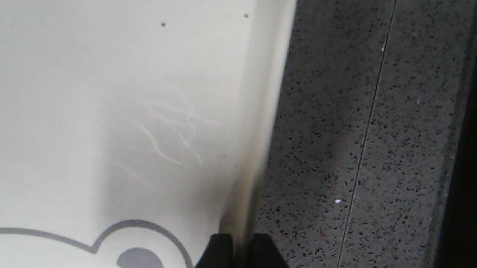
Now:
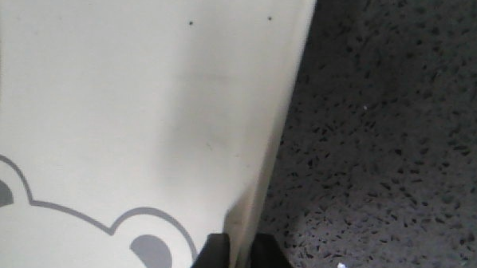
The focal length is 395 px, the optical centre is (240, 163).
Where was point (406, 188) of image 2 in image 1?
[297, 155]
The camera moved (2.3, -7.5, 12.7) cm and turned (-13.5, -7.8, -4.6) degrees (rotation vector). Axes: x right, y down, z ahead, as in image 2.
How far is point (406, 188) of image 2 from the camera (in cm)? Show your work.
Match in image 1: (297, 155)
Lens distortion: small
Corrected for the turn = (297, 155) rotated by (13.5, 7.8, 4.6) degrees = (361, 65)
Parallax in y = 65 − 188 = -123 px
Pixels from centre = 65 − 163 = -98 px
Depth = (focal length × move down − pixels from centre × move ahead) / parallax = (395 × (-7.5) − (-98) × 12.7) / (-123) = (-2962.5 − (-1244.6)) / (-123) = -1717.9 / (-123) = 14.0 cm
